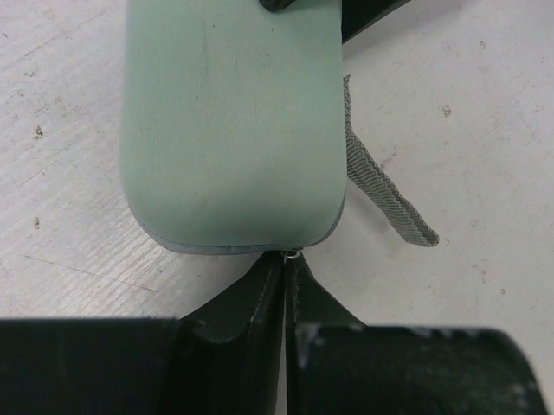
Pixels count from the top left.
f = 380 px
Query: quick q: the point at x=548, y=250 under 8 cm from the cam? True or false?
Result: False.
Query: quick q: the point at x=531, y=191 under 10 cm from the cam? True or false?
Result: False.
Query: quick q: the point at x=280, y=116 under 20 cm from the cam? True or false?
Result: True.
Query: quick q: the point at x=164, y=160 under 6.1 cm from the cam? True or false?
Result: False.
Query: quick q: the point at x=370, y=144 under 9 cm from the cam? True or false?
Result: False.
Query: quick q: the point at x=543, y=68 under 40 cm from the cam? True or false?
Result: True.
